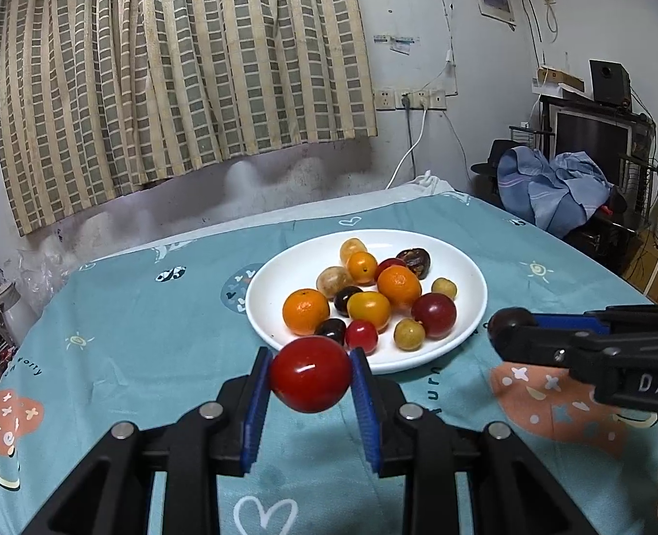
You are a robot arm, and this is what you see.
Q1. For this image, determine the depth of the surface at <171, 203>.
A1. About 97.6 centimetres.

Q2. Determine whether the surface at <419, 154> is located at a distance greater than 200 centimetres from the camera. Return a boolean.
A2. False

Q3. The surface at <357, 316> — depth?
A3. About 26.9 centimetres.

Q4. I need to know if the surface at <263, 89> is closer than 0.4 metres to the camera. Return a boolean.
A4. False

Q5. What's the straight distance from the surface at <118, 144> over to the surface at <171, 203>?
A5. About 32.1 centimetres.

